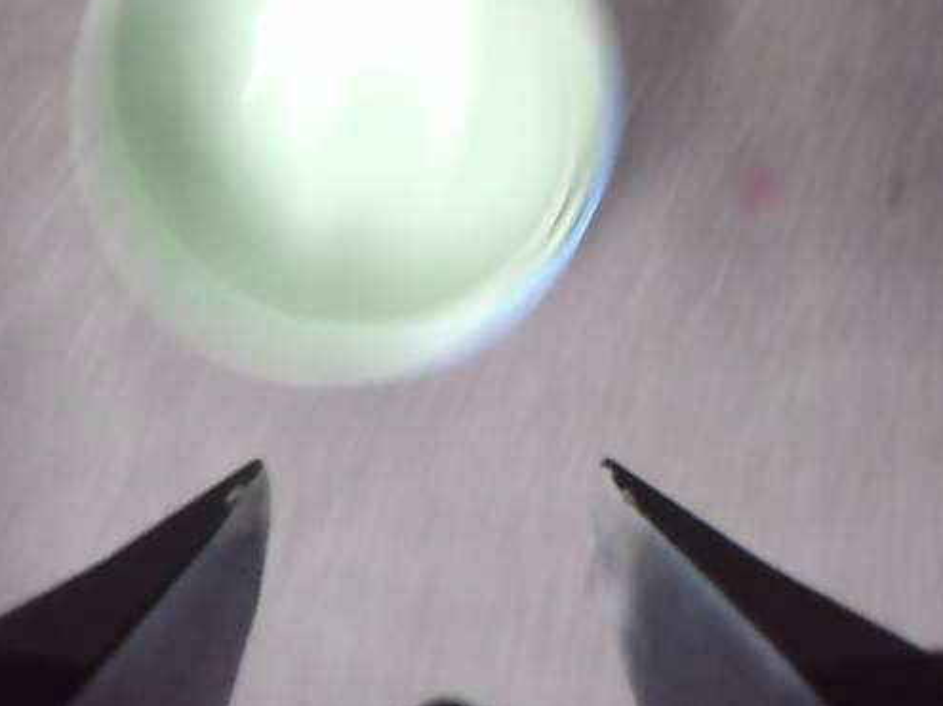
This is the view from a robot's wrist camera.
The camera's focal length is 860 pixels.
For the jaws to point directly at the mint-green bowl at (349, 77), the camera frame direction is up.
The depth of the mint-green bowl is 26.4 cm.
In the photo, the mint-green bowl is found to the left of the gripper.
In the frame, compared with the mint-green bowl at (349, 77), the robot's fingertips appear lower.
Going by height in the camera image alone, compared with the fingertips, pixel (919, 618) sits lower.
